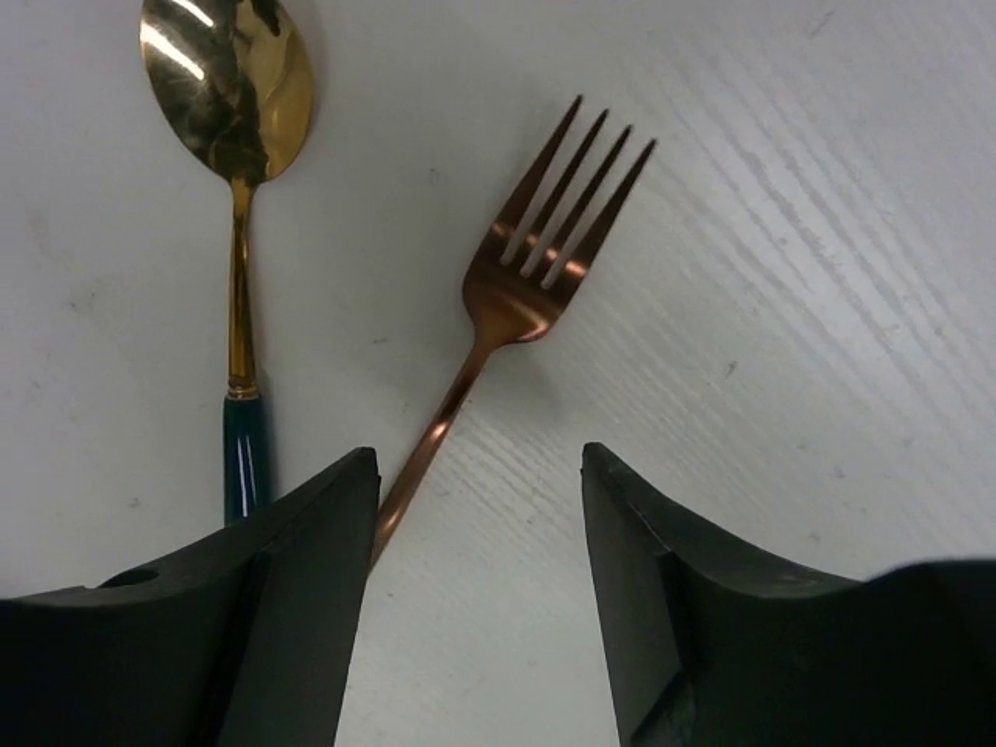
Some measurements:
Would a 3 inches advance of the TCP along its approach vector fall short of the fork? no
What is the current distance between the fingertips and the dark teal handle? 2.8 inches from the fingertips.
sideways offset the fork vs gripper I'd say 0.4 inches to the right.
